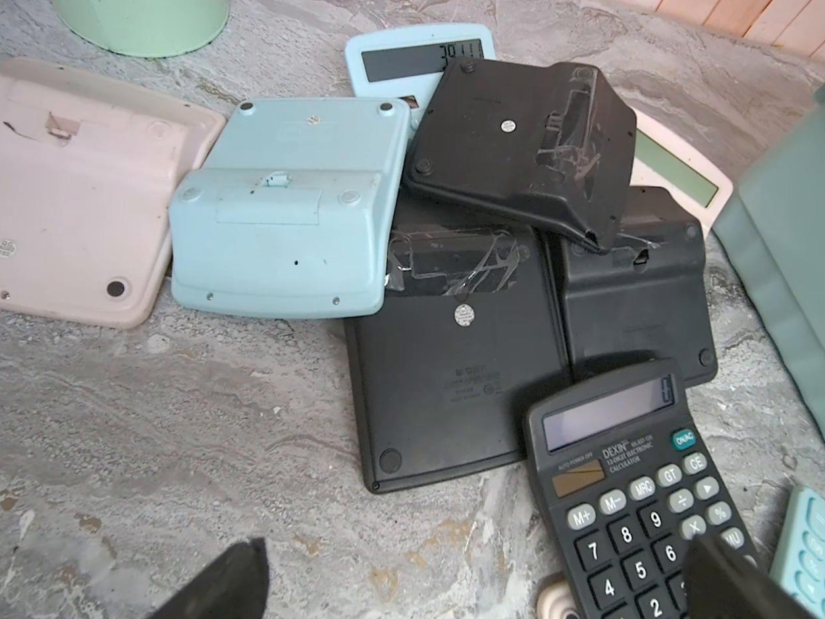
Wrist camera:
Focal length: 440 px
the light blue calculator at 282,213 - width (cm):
11
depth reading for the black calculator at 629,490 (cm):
25
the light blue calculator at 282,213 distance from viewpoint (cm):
23
